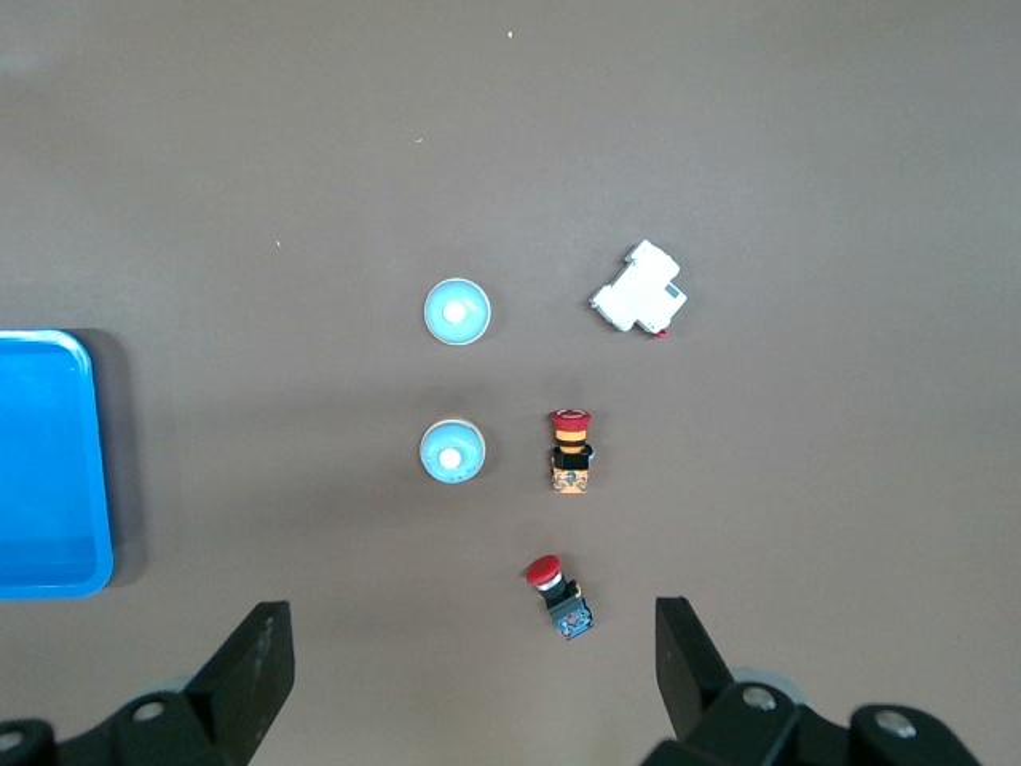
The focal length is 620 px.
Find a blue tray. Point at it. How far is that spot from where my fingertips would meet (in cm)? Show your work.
Where the fingertips would meet: at (473, 610), depth ~ 16.4 cm
Blue tray: at (55, 519), depth ~ 62.2 cm
Ahead = object depth - fingertip depth = 62.2 - 16.4 = 45.8 cm
Right of the fingertips ~ -45.7 cm
Down from the fingertips ~ 7.7 cm
Total distance = sqrt(ahead**2 + right**2 + down**2) = sqrt(45.8**2 + (-45.7)**2 + 7.7**2) = 65.2 cm
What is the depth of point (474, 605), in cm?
63.7
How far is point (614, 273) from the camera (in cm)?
59.6
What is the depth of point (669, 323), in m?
0.604
